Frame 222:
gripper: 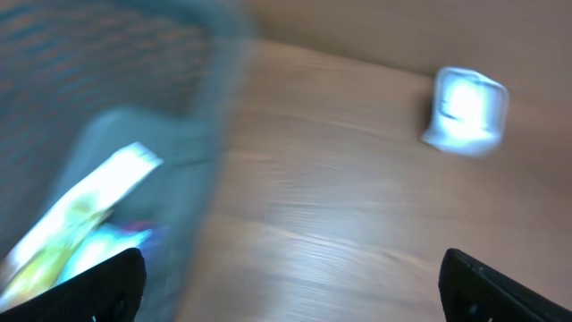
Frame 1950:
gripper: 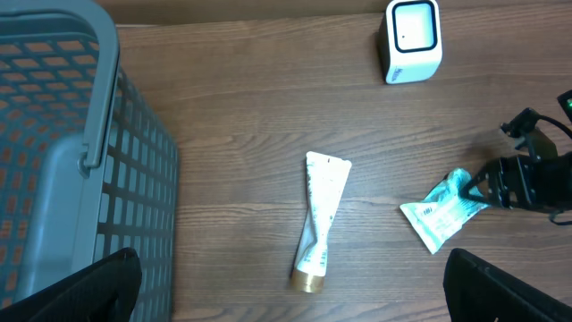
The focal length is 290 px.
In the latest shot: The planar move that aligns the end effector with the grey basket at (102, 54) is 163 mm to the left and 46 mm up.
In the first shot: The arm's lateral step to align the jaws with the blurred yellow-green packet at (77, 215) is 290 mm to the left.
